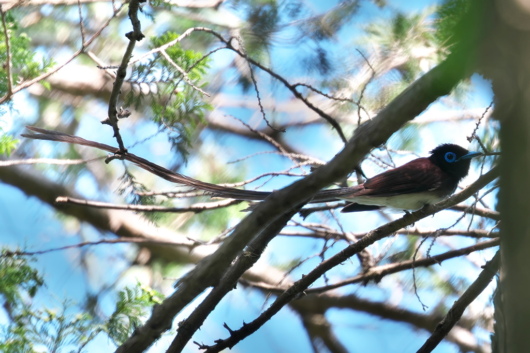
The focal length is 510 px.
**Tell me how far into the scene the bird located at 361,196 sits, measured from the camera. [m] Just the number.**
0.497

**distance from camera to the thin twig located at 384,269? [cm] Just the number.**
51.7

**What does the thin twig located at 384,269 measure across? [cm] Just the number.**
1.1

